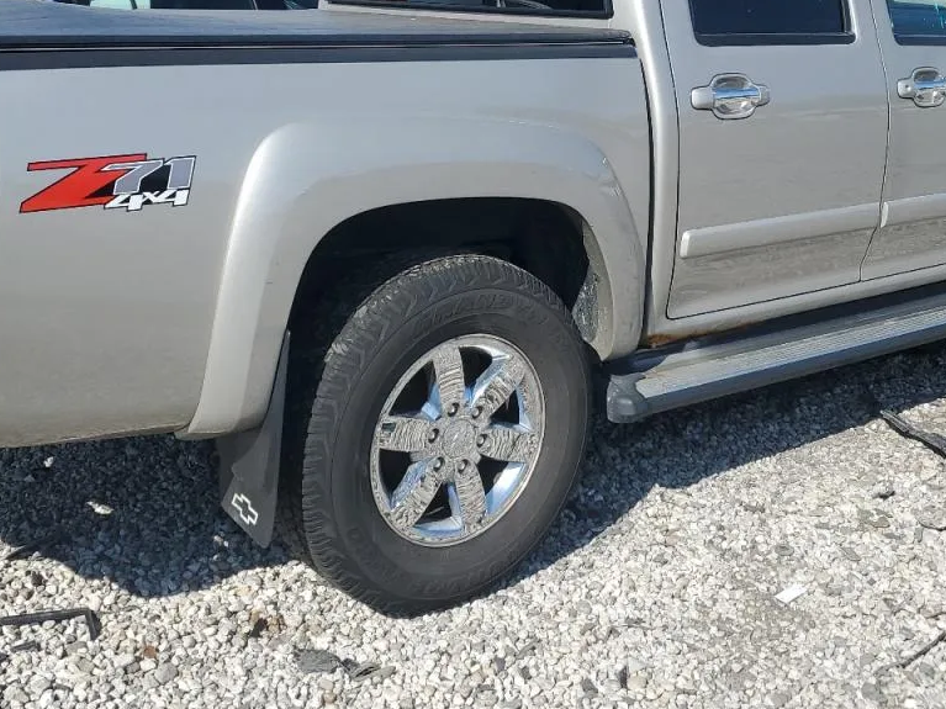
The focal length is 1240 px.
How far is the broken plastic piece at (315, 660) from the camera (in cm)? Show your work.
Endpoints: (294, 659), (342, 663)
Physical span: about 11.7 cm
Span in pixels = sqrt((342 - 294)^2 + (663 - 659)^2) = 48 px
Distance from the camera = focal length * physical span / span in pixels = 1240 * 11.7 / 48 = 302.2 cm
